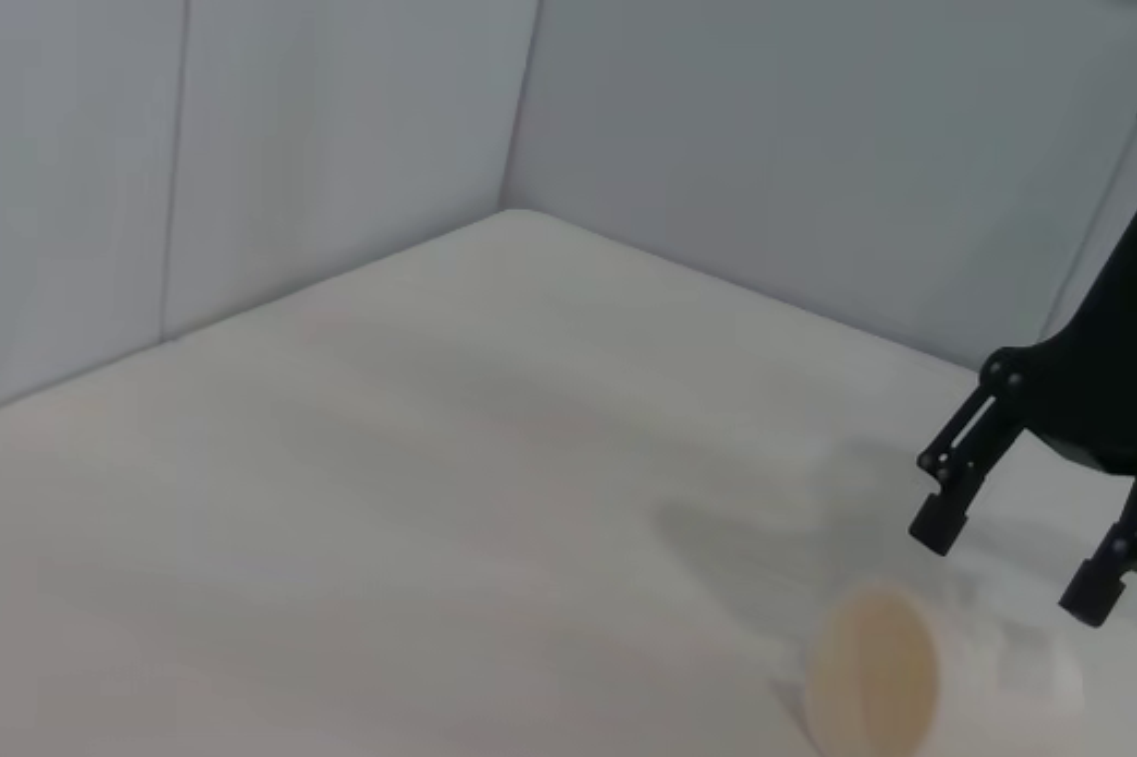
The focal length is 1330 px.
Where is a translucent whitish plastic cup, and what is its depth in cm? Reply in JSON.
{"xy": [924, 683], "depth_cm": 47.3}
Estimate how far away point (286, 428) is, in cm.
60.9
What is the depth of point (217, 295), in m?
0.671
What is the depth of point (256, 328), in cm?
68.8
